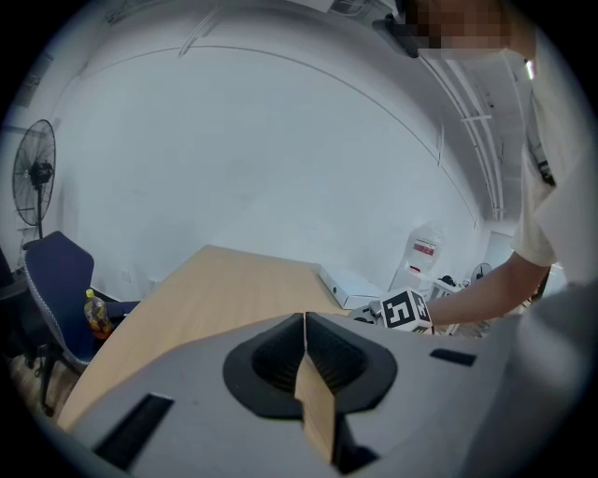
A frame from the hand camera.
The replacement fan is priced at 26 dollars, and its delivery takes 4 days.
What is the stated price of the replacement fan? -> 26 dollars
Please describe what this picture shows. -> The picture shows a wide-angle view of a room with a light wooden table, a dark blue chair, a standing fan, and a person on the right beside a cube bearing black-and-white markings.
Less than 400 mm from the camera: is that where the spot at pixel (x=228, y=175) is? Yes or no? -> No.
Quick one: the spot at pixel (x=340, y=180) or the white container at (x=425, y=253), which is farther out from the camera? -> The white container at (x=425, y=253).
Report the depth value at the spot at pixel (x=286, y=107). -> 671 mm.
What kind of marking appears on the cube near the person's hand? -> A black-and-white square marker pattern
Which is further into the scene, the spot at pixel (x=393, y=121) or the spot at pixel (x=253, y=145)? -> The spot at pixel (x=393, y=121).
